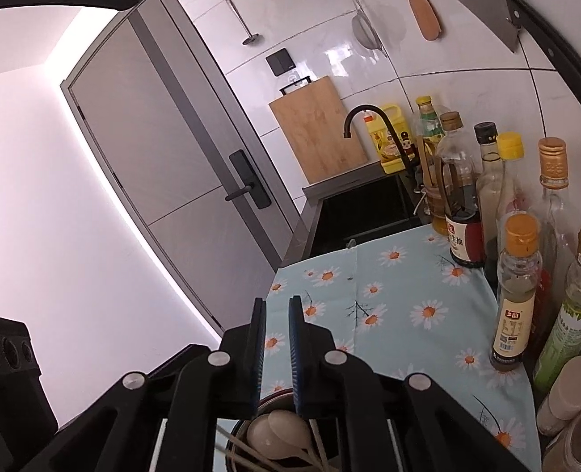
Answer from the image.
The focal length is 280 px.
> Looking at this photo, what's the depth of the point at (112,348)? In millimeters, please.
1144 millimeters, roughly.
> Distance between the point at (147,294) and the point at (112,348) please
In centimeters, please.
Estimated: 40.5 centimeters.
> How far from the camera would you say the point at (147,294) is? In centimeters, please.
It's 144.8 centimeters away.
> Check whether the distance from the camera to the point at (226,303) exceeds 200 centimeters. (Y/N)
N
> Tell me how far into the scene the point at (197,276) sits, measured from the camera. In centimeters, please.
About 156.8 centimeters.
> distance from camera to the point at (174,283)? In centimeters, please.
164.4 centimeters, roughly.
